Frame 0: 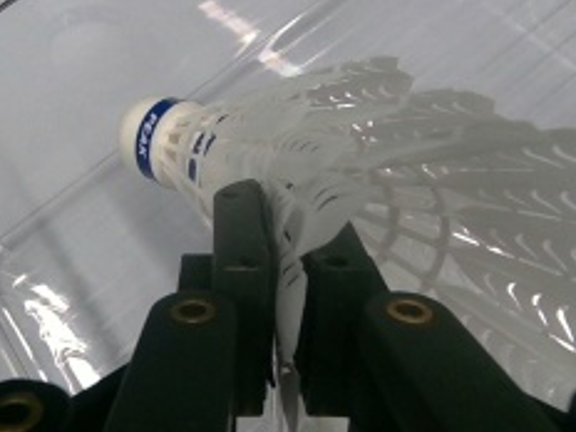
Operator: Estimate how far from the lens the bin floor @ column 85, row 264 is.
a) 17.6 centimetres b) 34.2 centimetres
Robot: a
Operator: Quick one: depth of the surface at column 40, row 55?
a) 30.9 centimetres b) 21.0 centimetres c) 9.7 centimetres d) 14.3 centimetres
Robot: b
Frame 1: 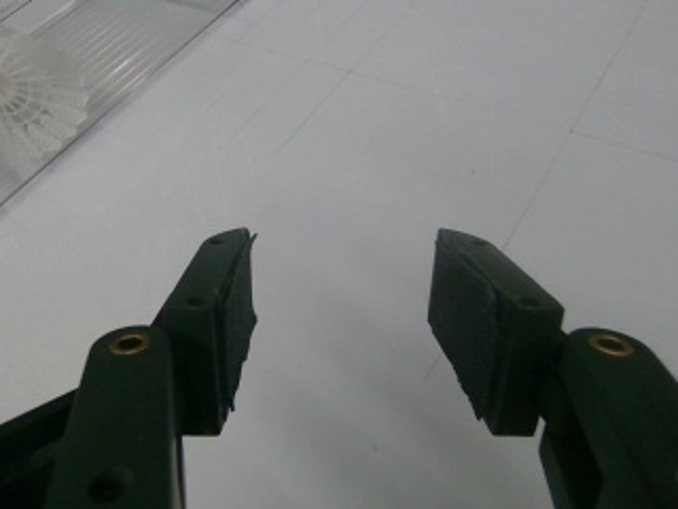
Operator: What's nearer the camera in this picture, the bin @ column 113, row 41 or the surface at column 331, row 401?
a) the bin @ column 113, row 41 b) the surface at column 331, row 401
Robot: b
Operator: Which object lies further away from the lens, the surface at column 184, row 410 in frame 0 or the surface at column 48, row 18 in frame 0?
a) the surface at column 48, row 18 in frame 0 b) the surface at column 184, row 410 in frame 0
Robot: a
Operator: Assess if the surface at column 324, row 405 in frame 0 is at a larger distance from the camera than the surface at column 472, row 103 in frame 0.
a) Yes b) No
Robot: b
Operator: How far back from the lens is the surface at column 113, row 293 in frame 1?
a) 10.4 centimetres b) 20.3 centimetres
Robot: b
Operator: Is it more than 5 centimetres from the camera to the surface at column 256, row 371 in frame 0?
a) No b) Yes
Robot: b
